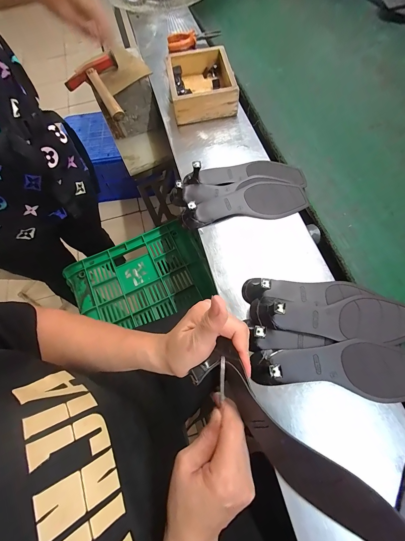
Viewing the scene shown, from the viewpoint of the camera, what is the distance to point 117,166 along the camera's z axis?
1.398m

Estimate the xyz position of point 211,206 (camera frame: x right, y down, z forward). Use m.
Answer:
(0.017, -0.126, 0.492)

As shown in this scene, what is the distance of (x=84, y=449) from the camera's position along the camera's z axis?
7.72 inches

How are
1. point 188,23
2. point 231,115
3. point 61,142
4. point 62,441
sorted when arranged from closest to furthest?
point 62,441 < point 61,142 < point 231,115 < point 188,23

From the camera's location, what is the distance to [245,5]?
96.9 cm

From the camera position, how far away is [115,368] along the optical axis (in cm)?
29.7

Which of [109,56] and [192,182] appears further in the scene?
[109,56]

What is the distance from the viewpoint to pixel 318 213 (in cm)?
50.0

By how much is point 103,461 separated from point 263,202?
45.7 centimetres

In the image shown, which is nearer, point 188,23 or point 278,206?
point 278,206

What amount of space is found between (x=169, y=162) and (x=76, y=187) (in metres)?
0.298

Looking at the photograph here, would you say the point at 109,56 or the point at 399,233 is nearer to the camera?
the point at 399,233

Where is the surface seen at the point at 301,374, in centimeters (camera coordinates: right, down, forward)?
(14.3, 15.1, 36.0)

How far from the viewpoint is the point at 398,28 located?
780 millimetres

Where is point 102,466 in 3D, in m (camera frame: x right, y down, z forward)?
(-0.081, 0.159, 0.201)

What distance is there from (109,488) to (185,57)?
84.9cm

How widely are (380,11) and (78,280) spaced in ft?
4.242

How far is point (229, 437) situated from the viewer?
23.3 cm

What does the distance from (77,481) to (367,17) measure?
52.90 inches

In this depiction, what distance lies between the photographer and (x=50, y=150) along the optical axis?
1.677ft

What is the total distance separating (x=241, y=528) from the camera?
520 millimetres

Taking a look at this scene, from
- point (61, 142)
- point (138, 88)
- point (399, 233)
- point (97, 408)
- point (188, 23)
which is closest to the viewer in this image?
point (97, 408)

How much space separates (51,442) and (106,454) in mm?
48
